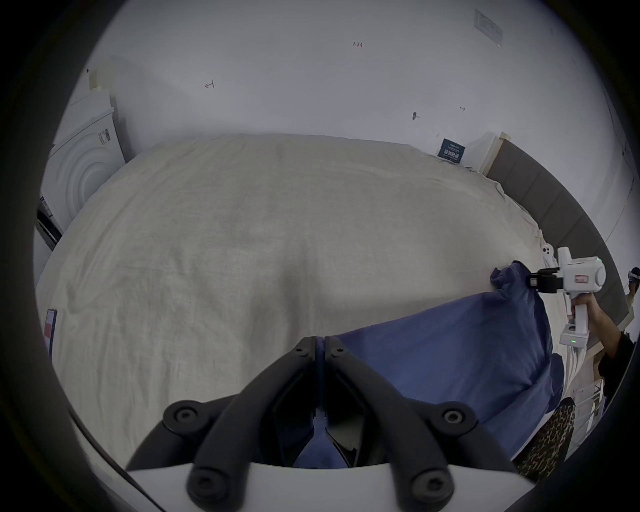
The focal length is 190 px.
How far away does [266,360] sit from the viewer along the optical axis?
18.8 cm

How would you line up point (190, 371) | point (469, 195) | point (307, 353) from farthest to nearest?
point (469, 195), point (190, 371), point (307, 353)

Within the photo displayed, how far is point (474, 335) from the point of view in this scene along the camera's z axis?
20.2cm

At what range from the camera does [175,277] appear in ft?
0.75

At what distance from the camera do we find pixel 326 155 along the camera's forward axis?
0.54m

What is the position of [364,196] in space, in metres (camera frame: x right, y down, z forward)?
(0.099, -0.134, 0.405)

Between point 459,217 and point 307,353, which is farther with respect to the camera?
point 459,217

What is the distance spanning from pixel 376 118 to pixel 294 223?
780 millimetres

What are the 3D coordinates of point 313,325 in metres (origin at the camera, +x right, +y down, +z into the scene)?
(-0.008, 0.084, 0.221)

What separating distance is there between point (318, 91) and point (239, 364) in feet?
3.13

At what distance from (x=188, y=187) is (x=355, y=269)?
1.406 feet

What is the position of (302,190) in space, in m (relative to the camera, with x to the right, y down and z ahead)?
(-0.039, -0.141, 0.389)

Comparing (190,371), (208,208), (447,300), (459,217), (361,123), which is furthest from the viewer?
(361,123)

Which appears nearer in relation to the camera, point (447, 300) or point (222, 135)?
point (447, 300)

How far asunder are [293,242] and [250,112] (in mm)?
790

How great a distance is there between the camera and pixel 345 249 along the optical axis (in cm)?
29.9

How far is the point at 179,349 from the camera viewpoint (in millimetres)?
173

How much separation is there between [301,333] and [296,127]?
88.0 cm

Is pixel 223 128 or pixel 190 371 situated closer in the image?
pixel 190 371

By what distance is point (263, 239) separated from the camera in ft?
0.96

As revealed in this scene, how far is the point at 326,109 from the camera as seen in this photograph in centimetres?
68.5

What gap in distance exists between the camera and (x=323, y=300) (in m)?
0.24

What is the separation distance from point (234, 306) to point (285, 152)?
0.50 meters
